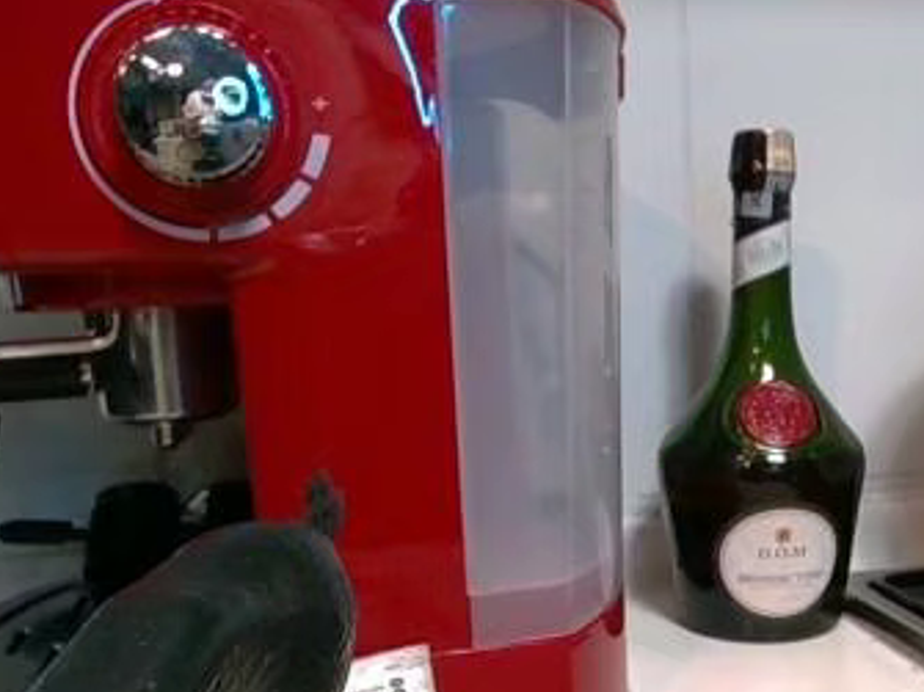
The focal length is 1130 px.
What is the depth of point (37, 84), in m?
0.32
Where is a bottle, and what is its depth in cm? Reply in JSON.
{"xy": [759, 467], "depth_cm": 52.1}
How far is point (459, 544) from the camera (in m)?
0.38
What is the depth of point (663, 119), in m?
0.60
